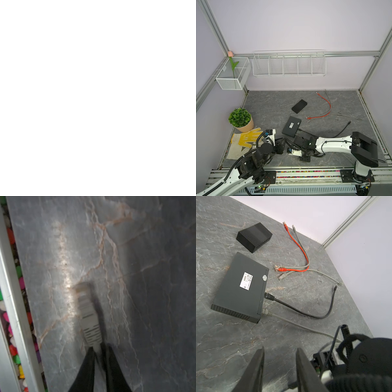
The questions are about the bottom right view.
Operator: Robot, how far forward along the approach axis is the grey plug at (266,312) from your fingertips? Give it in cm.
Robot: ~16.2 cm.
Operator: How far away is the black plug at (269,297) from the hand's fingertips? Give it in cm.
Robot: ~21.2 cm.
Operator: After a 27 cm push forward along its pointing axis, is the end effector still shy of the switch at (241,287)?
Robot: No.
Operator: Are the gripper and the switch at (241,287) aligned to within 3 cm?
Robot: No.
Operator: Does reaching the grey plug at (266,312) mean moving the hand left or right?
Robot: Left.
